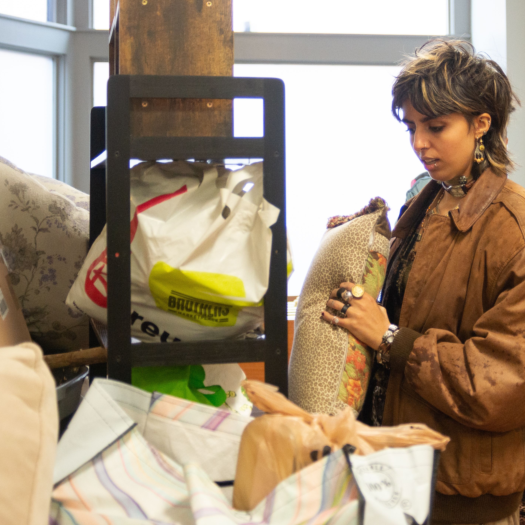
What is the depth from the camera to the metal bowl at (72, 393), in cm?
122.8
